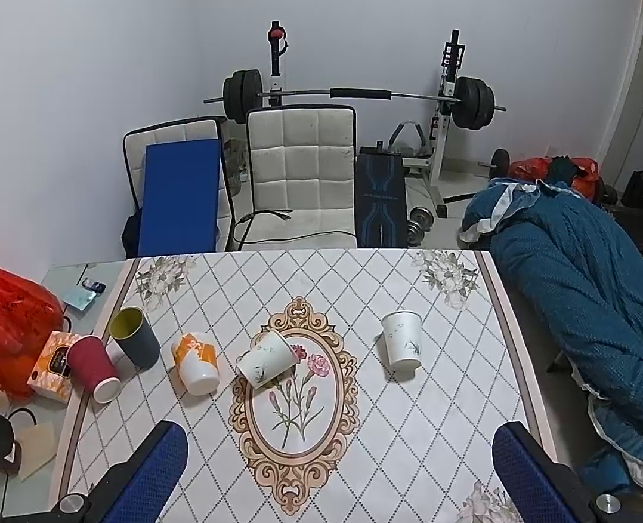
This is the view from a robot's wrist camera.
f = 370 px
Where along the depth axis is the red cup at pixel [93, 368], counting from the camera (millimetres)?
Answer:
Looks like 562 mm.
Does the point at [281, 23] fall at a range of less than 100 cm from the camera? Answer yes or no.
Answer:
No
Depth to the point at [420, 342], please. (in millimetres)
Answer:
Roughly 614 mm.
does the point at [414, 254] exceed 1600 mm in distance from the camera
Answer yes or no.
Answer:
No
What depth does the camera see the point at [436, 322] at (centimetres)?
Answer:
Its depth is about 70.6 cm.
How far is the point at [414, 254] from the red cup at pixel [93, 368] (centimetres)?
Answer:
Around 73.1 cm.
